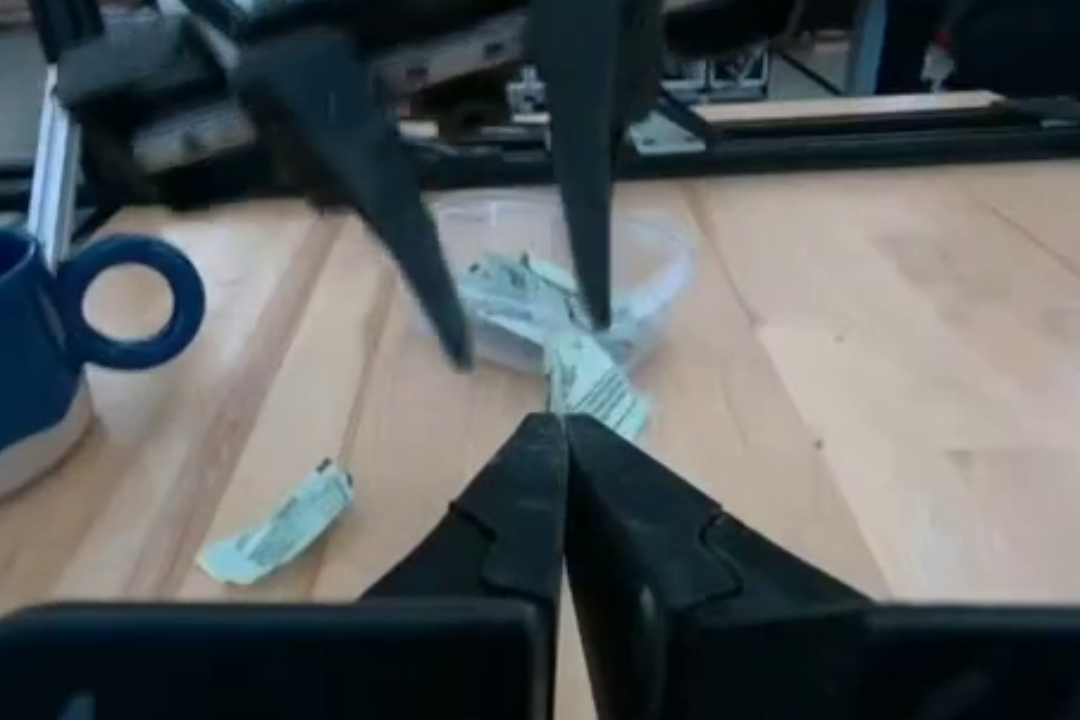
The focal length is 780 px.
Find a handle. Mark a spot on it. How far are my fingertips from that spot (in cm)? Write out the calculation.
Where the fingertips would meet: pixel (555, 444), depth: about 10.9 cm
Handle: pixel (125, 249), depth: about 33.3 cm
Ahead = object depth - fingertip depth = 33.3 - 10.9 = 22.4 cm
Right of the fingertips: about -16.4 cm
Down from the fingertips: about -4.6 cm
Distance = sqrt(ahead^2 + right^2 + down^2) = sqrt(22.4^2 + (-16.4)^2 + (-4.6)^2) = 28.1 cm
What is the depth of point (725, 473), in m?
0.295
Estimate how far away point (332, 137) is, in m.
0.172
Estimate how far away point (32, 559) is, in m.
0.278
